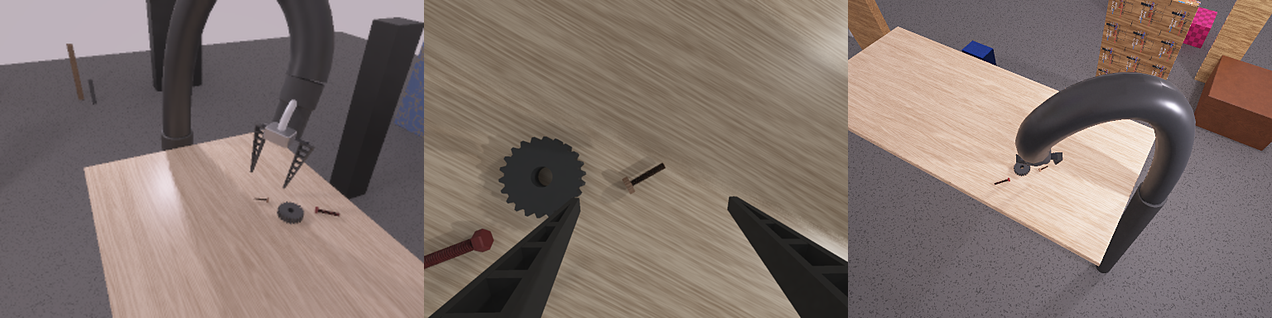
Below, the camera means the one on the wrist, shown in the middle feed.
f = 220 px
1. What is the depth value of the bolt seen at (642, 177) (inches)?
5.9 inches
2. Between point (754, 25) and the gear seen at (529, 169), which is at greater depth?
Point (754, 25)
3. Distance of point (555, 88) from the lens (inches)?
6.1 inches
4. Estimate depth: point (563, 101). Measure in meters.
0.155 meters
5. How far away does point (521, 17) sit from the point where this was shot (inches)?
6.1 inches
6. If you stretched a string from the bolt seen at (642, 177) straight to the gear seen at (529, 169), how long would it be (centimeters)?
7.3 centimeters
